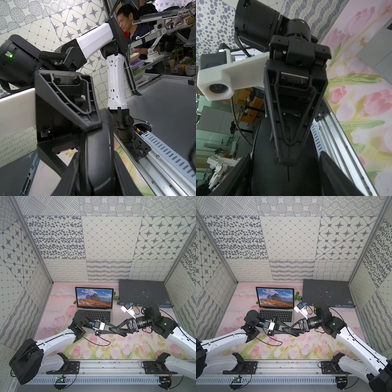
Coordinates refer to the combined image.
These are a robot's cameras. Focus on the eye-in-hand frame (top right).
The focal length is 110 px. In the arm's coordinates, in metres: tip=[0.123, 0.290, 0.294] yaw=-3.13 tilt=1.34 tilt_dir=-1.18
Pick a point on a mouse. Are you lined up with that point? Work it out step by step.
Mouse: pixel (281, 179)
Going straight down, the gripper lands at: (285, 158)
Gap right in the image: about 0.004 m
Gap up in the image: about -0.015 m
Image right, in the arm's axes = (cos(yaw), sin(yaw)) = (cos(-3.13), sin(-3.13)) = (-1.000, -0.012)
Image up, in the arm's axes = (-sin(yaw), cos(yaw)) = (0.012, -1.000)
Move = gap right * image right + gap up * image up = 0.004 * (-1.000, -0.012) + (-0.015) * (0.012, -1.000) = (-0.004, 0.015) m
Target = tip + move = (0.123, 0.290) + (-0.004, 0.015) = (0.119, 0.305) m
Length of the move = sqrt((-0.004)^2 + 0.015^2) = 0.016 m
Lined up (within 0.02 m)? 0.016 < 0.02, so yes
